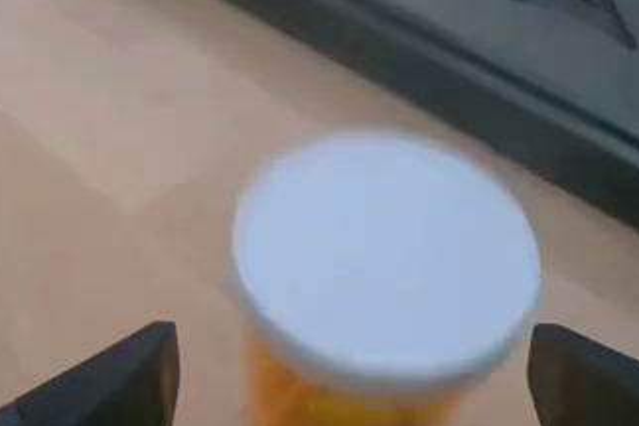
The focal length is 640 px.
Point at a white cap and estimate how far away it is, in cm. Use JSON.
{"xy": [387, 251], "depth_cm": 8.9}
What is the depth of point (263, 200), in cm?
9.3
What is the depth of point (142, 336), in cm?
9.7
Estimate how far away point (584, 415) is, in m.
0.09
